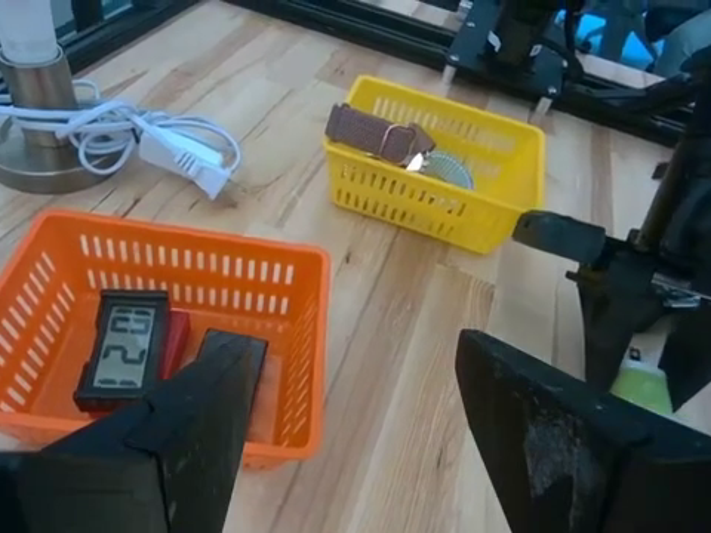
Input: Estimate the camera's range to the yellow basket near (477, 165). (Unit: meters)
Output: 0.408
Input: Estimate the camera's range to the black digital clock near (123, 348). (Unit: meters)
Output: 0.233
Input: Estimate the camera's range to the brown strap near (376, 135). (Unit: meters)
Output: 0.319
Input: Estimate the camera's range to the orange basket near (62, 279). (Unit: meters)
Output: 0.263
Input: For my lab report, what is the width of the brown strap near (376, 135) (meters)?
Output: 0.024
